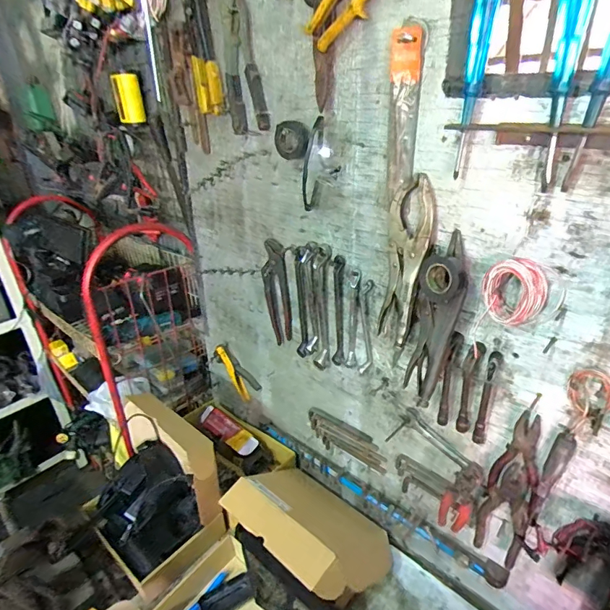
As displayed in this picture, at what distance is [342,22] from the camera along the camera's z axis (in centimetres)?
54.1

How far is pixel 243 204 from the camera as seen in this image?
855 mm

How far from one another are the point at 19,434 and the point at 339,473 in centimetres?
145.9

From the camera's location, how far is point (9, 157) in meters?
1.645

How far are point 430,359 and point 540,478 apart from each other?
0.785 feet

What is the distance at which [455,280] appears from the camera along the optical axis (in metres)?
0.532

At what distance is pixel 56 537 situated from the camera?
0.927m

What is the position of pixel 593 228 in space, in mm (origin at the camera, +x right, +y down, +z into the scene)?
(326, -86, 462)

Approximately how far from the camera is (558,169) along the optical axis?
46.5 centimetres

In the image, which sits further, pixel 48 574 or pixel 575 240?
pixel 48 574

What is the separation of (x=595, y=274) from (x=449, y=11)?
35.1cm

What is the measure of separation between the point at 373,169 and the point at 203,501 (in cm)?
74.7

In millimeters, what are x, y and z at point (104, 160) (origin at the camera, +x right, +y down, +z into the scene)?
(-529, -381, 1080)

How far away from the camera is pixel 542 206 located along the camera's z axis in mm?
488

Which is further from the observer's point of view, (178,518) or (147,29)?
(178,518)

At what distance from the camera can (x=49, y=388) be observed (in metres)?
1.702

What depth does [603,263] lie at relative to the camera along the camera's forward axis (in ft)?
1.533

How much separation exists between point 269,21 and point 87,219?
42.05 inches

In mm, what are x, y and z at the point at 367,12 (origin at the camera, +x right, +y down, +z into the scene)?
(81, -381, 533)

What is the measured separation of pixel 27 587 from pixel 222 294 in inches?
27.99

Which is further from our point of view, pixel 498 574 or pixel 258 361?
pixel 258 361

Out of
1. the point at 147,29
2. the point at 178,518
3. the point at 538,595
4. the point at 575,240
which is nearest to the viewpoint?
the point at 575,240

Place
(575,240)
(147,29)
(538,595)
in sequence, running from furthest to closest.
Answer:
(147,29) → (538,595) → (575,240)
